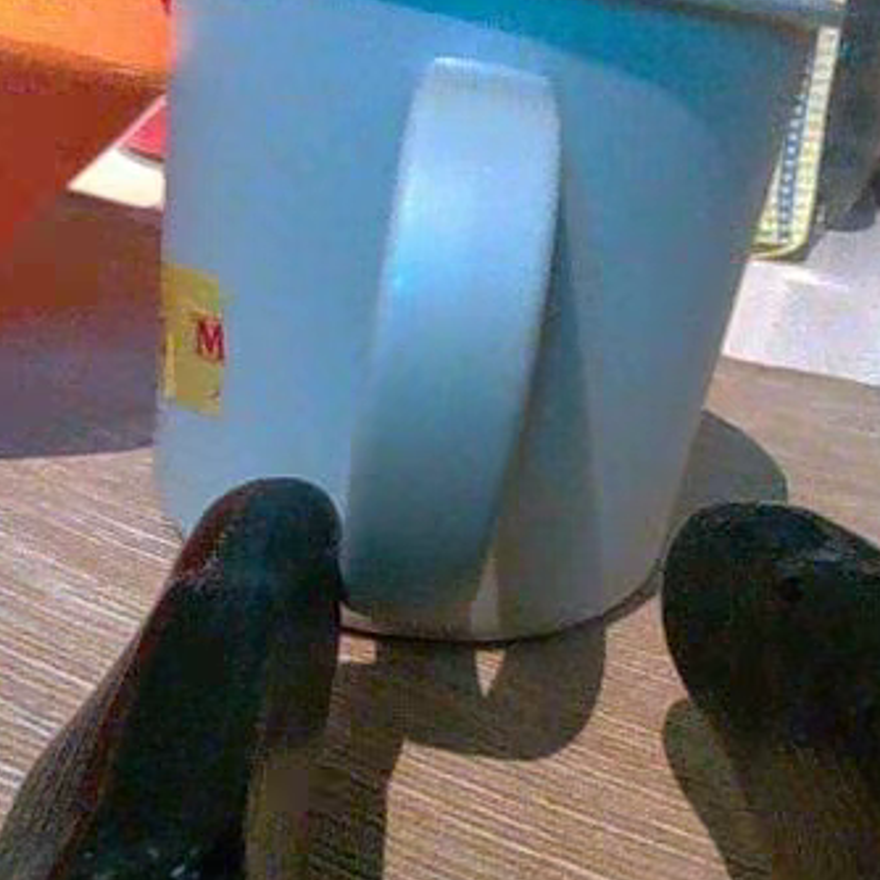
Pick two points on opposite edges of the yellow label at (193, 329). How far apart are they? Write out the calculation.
Actual size: about 1.7 cm
Edge pixels: (193, 270), (193, 409)
Size in the image = 409 - 270 = 139 px
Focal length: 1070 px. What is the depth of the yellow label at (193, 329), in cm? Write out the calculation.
Depth = focal length * actual size / size in the image = 1070 * 1.7 / 139 = 13.1 cm
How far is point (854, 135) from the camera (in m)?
0.42
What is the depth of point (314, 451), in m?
0.12
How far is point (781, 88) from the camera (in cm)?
11.7
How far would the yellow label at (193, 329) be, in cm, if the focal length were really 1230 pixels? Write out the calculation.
Depth = focal length * actual size / size in the image = 1230 * 1.7 / 139 = 15.0 cm
